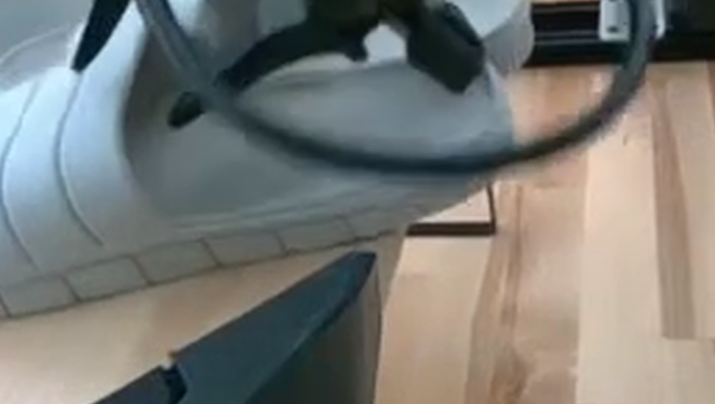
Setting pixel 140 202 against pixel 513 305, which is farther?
pixel 513 305

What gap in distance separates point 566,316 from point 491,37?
0.543 feet

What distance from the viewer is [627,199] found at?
572 mm

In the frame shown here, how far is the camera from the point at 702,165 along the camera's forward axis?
580 millimetres

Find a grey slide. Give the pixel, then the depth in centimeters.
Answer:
(182,140), 34.9 centimeters

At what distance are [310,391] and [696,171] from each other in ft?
1.790

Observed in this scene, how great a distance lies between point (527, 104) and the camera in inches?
27.31

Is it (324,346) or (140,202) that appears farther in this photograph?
(140,202)

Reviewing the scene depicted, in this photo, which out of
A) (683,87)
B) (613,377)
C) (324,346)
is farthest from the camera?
(683,87)

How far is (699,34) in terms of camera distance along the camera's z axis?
0.669m

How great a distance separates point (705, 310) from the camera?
0.482 meters

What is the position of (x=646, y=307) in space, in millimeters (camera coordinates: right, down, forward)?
(164, 60, 497)

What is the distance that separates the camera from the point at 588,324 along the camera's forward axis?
500 millimetres

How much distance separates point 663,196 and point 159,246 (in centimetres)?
34.7

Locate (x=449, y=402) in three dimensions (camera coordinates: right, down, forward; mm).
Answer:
(50, 105, 484)

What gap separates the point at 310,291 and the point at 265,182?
24.9cm

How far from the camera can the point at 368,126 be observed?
1.114 feet

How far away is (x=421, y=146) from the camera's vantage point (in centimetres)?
33.7
